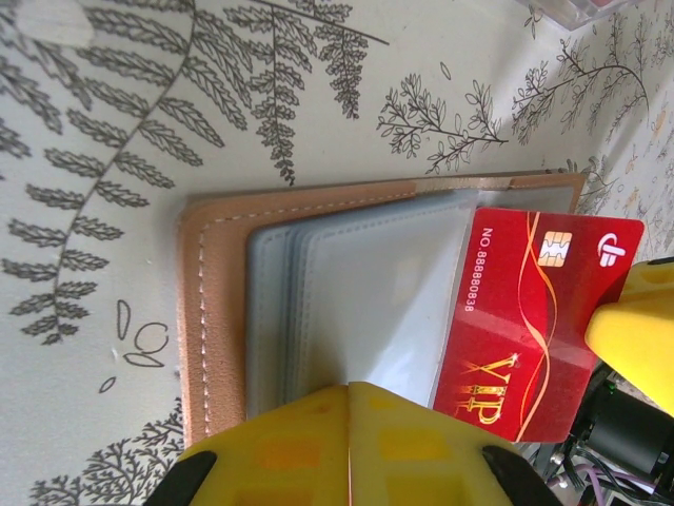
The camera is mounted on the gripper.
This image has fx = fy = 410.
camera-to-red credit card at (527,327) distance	13.0 centimetres
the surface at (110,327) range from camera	6.4 centimetres
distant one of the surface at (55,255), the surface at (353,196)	the surface at (353,196)
